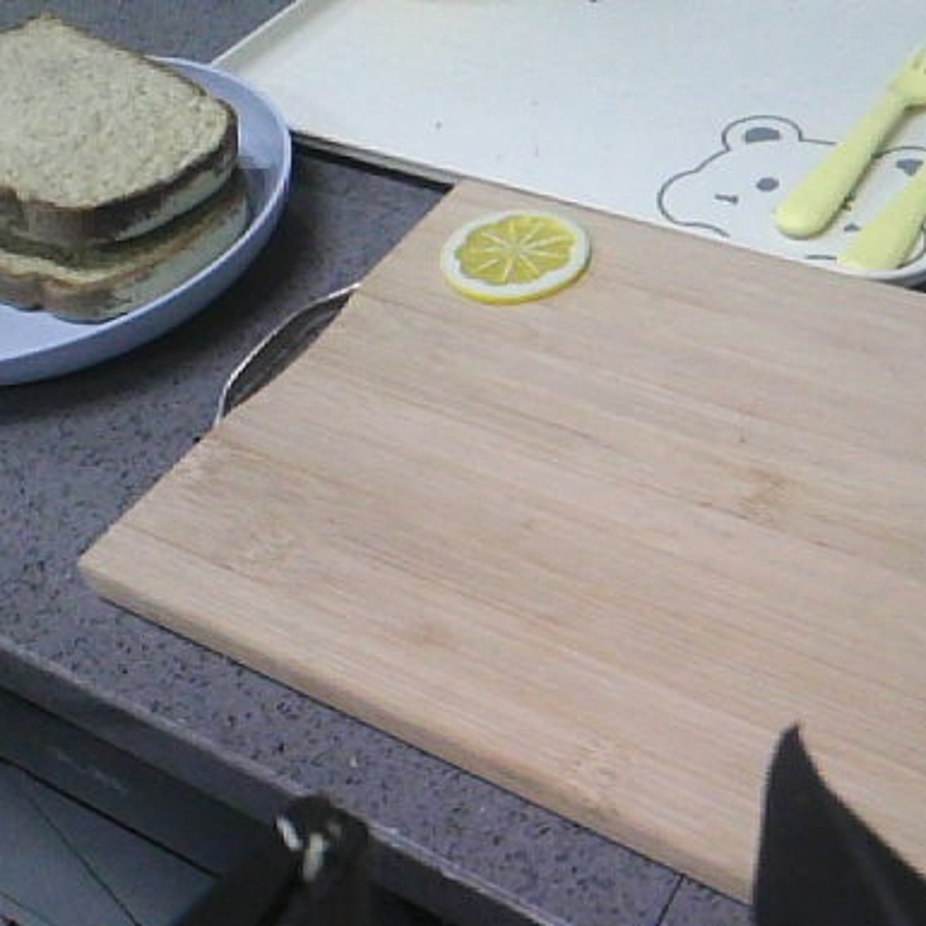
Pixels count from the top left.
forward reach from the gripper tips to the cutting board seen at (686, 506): 260 mm
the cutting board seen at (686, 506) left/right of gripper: right
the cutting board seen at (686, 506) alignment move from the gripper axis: 44 mm right; 48 mm down
